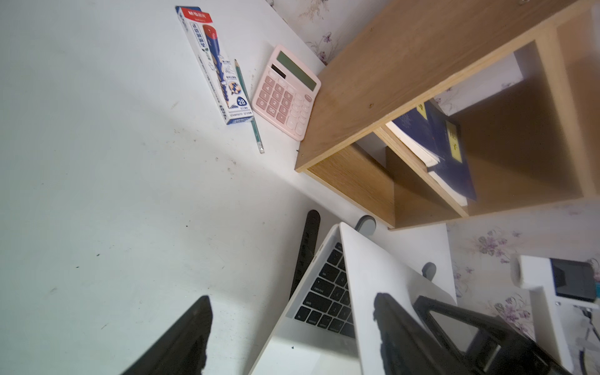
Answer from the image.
Quick one: fingertip distance to the laptop @ x=327, y=292?
19.1 cm

